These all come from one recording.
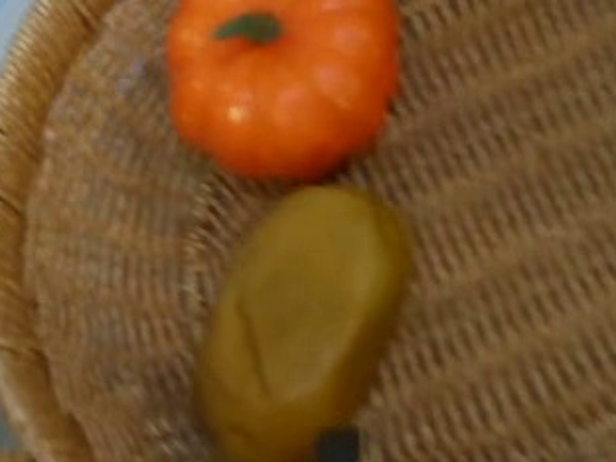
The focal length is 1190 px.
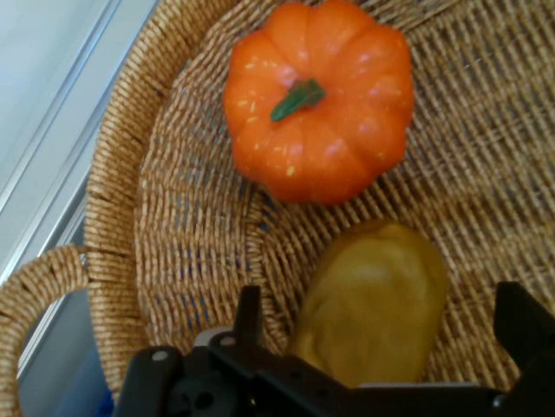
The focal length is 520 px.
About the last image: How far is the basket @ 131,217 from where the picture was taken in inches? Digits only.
8.7
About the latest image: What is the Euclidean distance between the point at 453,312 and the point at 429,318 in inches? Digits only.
1.9
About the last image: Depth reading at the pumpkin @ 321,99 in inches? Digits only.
7.9
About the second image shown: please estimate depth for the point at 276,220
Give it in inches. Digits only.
10.0
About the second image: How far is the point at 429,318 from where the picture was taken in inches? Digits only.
7.2
